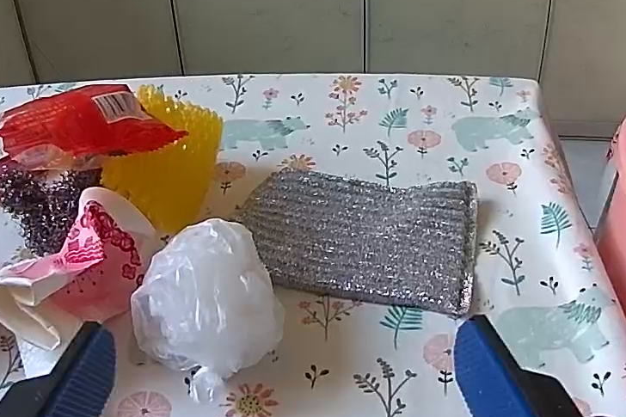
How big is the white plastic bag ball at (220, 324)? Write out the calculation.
Physical size: about 5.8 cm
Opposite edges: (162, 249), (253, 365)
Size in pixels = sqrt((253 - 162)^2 + (365 - 249)^2) = 147 px
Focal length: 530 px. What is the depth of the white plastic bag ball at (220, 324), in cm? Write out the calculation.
Distance from the camera = focal length * physical size / size in pixels = 530 * 5.8 / 147 = 20.9 cm
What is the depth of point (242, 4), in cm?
103.6
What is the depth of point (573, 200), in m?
0.276
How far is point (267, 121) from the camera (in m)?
0.374
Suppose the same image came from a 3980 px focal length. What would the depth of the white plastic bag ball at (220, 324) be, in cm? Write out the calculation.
Distance from the camera = focal length * physical size / size in pixels = 3980 * 5.8 / 147 = 157.0 cm
